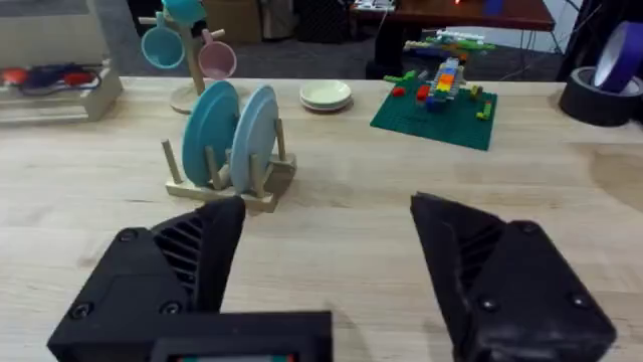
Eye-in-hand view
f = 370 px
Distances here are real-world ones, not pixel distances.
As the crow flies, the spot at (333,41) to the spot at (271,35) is 50 cm.
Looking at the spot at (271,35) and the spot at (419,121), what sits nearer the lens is the spot at (419,121).
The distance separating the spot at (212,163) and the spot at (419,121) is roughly 30 cm.
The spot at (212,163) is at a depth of 38 cm.
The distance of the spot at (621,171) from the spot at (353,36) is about 273 cm.
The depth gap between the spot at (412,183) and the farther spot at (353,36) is 251 cm.
